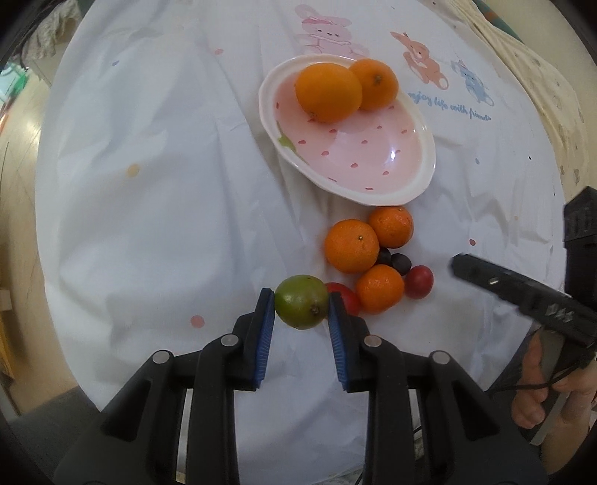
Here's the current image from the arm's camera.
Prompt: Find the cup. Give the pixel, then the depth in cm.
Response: I can't spot any cup.

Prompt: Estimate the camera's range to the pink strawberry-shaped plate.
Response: Close to 22.1 centimeters.

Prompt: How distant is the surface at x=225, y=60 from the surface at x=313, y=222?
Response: About 20.3 centimeters.

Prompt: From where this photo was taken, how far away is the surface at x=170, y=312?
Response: It's 13.9 centimeters away.

